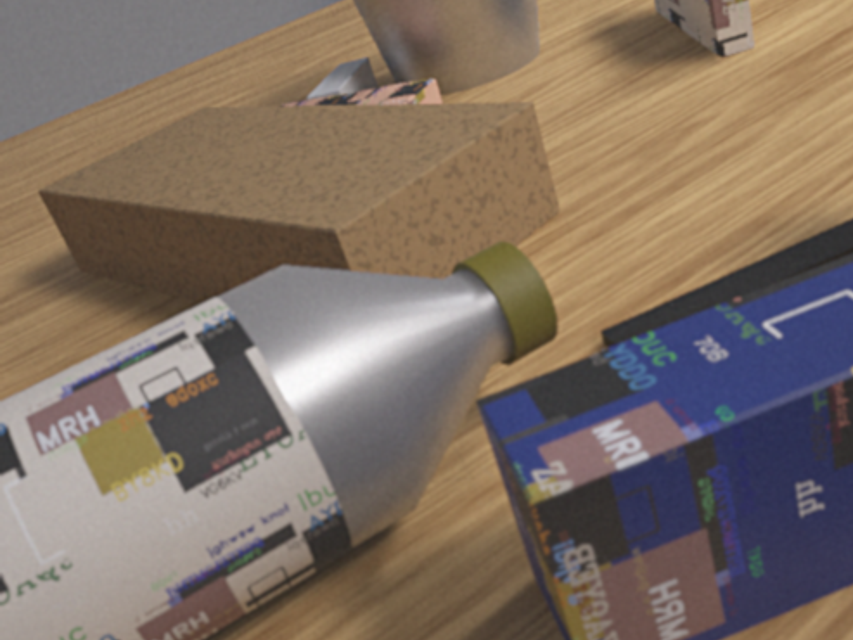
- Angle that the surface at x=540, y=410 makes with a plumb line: 90 deg
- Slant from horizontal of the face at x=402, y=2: 81 deg
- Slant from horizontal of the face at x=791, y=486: 90 deg
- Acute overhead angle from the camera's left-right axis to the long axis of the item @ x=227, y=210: 44 deg
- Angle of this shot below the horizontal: 28 deg
